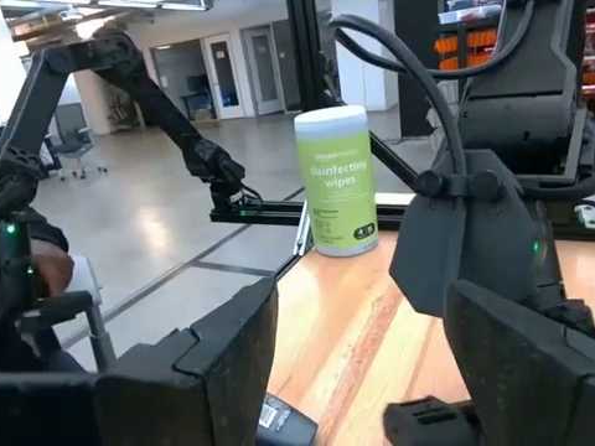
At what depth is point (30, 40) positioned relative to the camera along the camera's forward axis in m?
4.989

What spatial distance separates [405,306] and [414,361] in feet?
0.297

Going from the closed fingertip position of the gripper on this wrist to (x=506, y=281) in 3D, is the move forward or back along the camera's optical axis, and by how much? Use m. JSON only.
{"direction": "forward", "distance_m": 0.059}

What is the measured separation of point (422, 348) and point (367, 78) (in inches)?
181.79

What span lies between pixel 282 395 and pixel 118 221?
370.9 centimetres

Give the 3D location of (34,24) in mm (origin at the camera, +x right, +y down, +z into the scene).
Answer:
(-3141, -2378, 4951)

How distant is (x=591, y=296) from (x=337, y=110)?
386 millimetres

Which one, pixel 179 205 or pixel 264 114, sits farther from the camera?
pixel 264 114

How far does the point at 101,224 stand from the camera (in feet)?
12.070

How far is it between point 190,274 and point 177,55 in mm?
3646

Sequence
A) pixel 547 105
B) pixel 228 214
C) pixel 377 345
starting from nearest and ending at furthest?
pixel 547 105, pixel 377 345, pixel 228 214

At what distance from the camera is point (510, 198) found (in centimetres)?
17.0

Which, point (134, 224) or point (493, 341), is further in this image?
point (134, 224)

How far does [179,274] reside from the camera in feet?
8.210

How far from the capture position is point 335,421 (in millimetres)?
335

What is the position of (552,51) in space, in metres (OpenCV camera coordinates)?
(0.146, -0.099, 0.221)

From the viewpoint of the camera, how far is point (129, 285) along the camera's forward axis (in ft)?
8.161

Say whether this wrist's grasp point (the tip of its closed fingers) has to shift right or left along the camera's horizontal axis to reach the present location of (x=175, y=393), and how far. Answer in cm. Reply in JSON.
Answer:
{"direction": "left", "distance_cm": 3.2}

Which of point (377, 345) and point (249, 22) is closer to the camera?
point (377, 345)

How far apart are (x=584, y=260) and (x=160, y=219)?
3.438 m

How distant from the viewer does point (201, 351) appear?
0.067 m

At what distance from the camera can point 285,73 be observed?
16.616 feet

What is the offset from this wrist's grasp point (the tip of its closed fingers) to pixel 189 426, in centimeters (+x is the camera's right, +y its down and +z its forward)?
(-3.1, 0.8, -5.4)

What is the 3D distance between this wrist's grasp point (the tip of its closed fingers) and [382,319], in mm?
363

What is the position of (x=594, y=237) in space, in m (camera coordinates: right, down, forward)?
(0.402, 0.019, 0.517)

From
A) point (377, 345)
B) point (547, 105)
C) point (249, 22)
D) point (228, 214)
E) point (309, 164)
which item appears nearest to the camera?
point (547, 105)

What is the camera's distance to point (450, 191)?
179 mm
